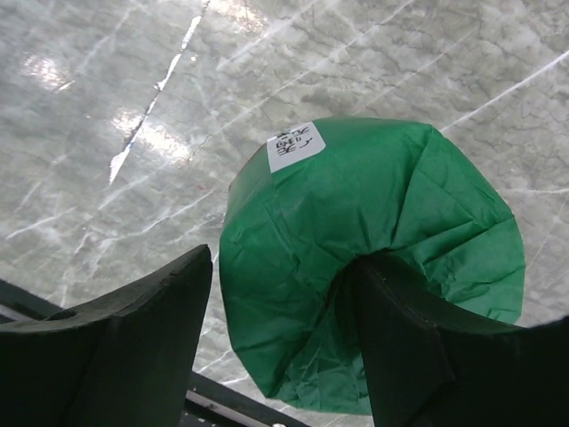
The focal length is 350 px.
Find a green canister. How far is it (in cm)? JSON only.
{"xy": [373, 205], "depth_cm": 10.9}
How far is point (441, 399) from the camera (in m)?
0.060
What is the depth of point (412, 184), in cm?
10.9
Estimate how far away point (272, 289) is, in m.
0.117
